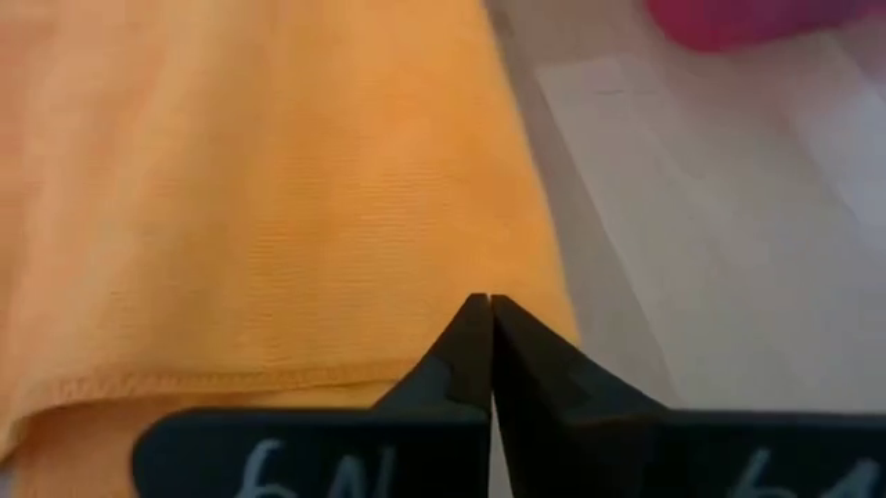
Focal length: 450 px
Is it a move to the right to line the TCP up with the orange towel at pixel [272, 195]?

no

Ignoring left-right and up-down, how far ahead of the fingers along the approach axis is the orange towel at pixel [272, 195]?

approximately 0.059 meters

